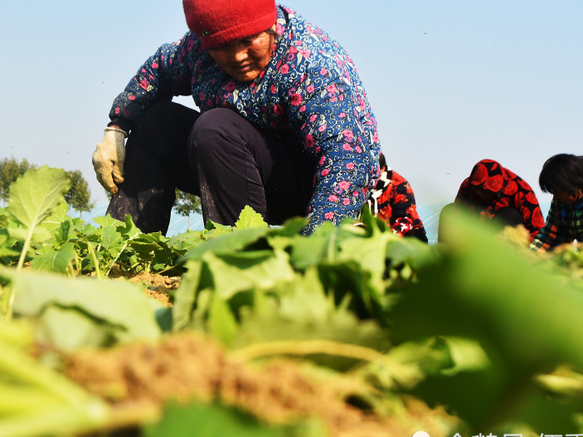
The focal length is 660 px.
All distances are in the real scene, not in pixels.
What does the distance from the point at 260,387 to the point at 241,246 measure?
1.54 feet

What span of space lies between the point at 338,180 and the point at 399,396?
107 inches

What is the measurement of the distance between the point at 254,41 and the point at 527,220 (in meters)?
4.24

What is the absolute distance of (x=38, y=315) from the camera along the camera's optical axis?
2.85 ft

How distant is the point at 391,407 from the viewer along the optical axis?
0.82 m

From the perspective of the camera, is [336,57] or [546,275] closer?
[546,275]

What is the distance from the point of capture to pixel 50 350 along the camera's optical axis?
0.67m

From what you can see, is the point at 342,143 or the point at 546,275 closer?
the point at 546,275

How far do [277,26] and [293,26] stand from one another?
0.12 metres

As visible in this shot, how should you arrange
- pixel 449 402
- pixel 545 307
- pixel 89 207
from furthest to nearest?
pixel 89 207 > pixel 449 402 > pixel 545 307

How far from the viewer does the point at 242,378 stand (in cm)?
64

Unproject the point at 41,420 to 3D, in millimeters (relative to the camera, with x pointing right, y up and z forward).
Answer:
(-210, -170, 552)

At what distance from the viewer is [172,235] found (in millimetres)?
3082

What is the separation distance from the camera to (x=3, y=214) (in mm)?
1990

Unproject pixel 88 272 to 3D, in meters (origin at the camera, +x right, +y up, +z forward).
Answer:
(-0.83, -0.22, 2.67)

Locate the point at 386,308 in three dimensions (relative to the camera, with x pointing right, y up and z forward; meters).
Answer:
(0.13, -0.12, 0.91)

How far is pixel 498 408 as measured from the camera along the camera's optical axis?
2.44ft

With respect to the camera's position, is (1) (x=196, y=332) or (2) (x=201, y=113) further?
(2) (x=201, y=113)

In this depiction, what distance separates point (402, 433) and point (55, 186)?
1.15 meters

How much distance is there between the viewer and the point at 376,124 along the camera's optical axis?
3.86m

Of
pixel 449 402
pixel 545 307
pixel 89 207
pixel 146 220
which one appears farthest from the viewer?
pixel 89 207

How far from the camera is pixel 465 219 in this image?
0.63 meters

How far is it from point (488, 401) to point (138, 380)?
1.26ft
